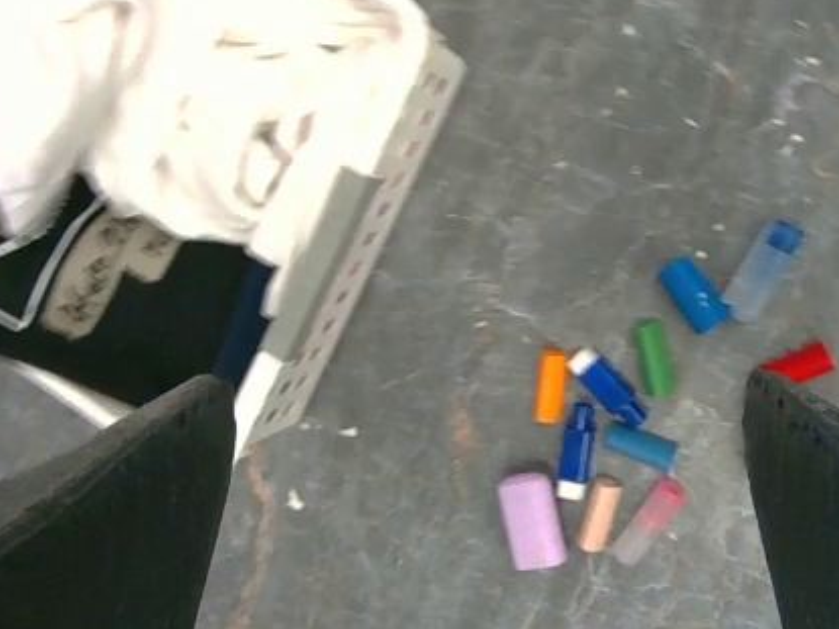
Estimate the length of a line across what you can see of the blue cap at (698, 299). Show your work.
Real size ≈ 3.1 cm
Endpoints: (672, 260), (715, 324)
Size in the image = √((715 − 672)² + (324 − 260)²) = 77 px
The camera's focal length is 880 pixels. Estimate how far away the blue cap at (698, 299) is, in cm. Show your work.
Depth = focal length × real size ÷ size in the image = 880 × 3.1 ÷ 77 = 35.4 cm
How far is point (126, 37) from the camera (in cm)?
31.4
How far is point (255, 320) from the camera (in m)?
0.351
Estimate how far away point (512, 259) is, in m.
0.394
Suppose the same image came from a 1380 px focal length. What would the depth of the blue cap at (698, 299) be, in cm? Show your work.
Depth = focal length × real size ÷ size in the image = 1380 × 3.1 ÷ 77 = 55.6 cm
